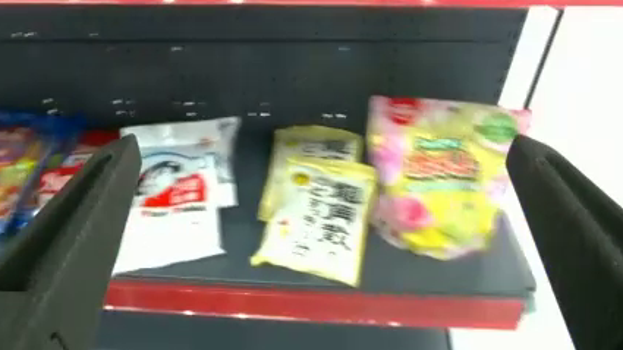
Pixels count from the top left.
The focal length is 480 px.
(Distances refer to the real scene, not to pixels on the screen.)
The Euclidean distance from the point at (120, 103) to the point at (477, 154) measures 56 centimeters.
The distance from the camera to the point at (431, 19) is 67 centimeters.
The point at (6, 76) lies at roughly 75 centimeters from the camera.
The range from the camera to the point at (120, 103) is 78 centimeters.
